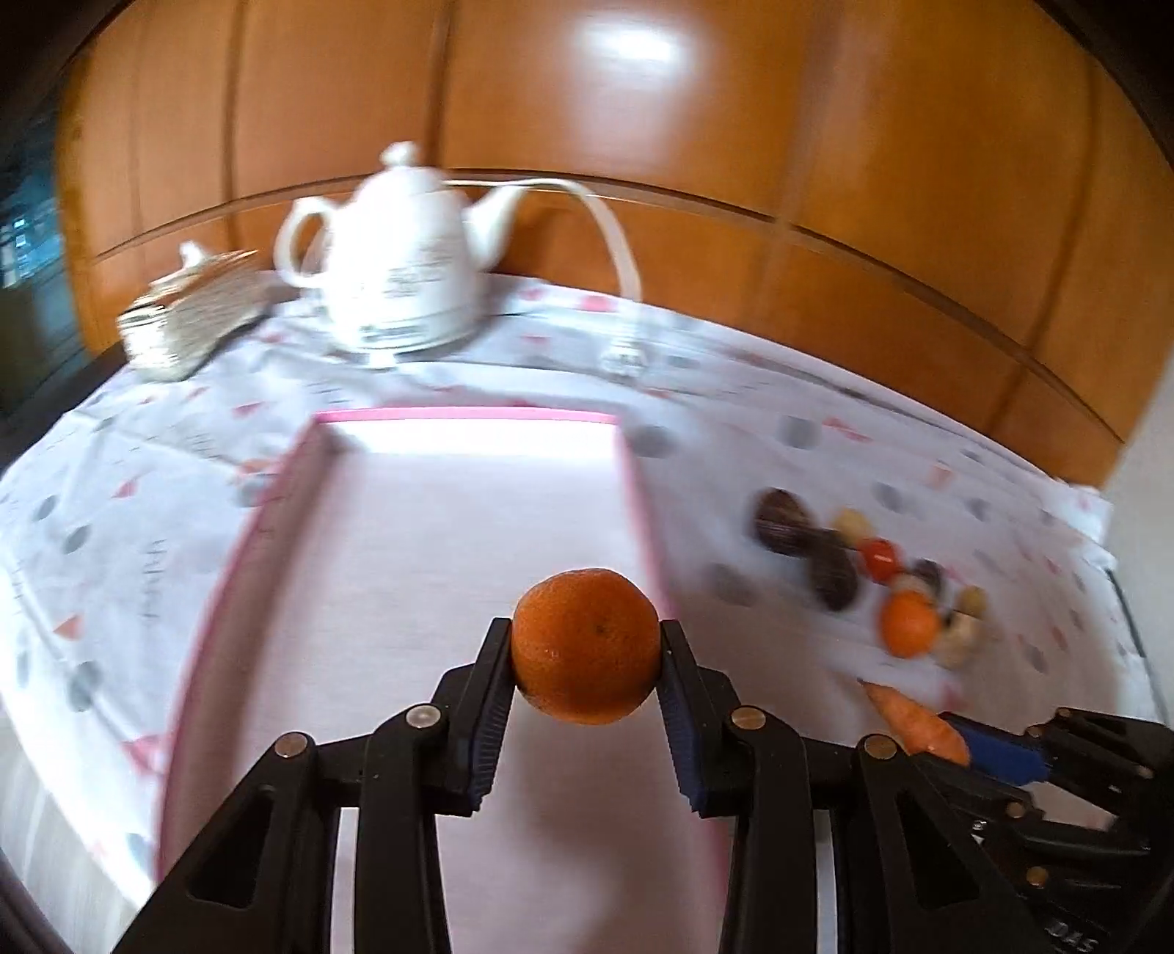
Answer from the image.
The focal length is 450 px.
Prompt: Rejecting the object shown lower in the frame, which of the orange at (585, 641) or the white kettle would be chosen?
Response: the white kettle

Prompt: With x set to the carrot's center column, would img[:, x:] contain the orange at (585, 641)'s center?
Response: no

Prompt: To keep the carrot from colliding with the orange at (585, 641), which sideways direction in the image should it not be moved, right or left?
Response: left

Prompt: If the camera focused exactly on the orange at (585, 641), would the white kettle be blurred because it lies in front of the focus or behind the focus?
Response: behind the focus

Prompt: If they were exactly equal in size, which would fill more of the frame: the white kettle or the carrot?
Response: the carrot

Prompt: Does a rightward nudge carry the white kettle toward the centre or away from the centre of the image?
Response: toward the centre

